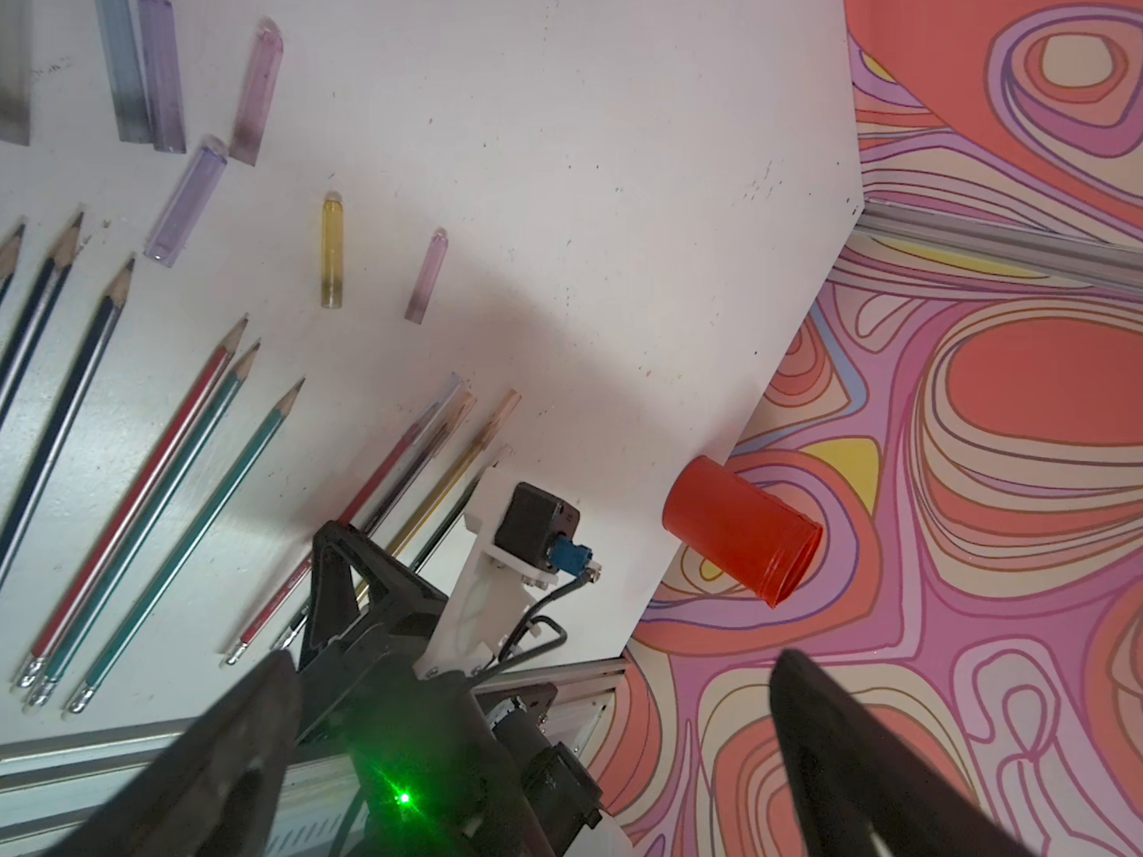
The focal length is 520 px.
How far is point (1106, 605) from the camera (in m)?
0.542
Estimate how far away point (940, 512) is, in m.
0.640
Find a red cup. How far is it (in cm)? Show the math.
Pixel: (724, 515)
Endpoints: (717, 564), (763, 491)
Span in the image = sqrt((763 - 717)**2 + (564 - 491)**2) = 86 px
True span ~ 9.6 cm
Distance = focal length * true span / span in the image = 520 * 9.6 / 86 = 58.0 cm
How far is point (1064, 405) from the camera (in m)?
0.611
